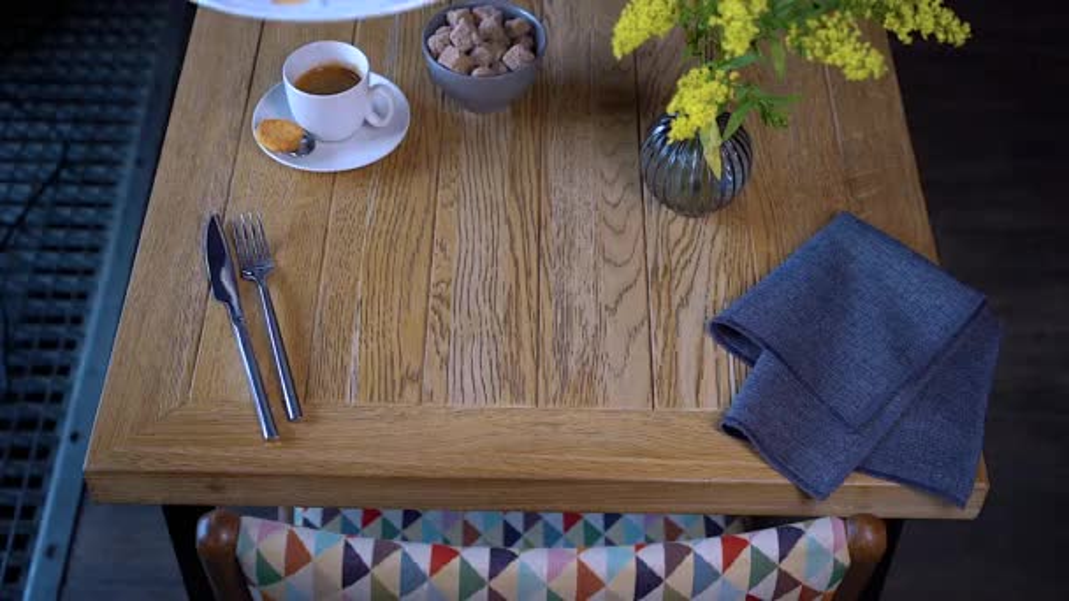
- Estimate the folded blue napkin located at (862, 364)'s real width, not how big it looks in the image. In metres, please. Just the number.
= 0.245
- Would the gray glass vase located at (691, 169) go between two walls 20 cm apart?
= Yes.
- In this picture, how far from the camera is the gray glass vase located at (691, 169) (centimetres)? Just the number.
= 170.0
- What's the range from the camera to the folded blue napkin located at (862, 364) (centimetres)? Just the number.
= 163.5
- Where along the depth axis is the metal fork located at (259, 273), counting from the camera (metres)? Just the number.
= 1.679
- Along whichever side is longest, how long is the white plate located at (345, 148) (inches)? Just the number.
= 5.8
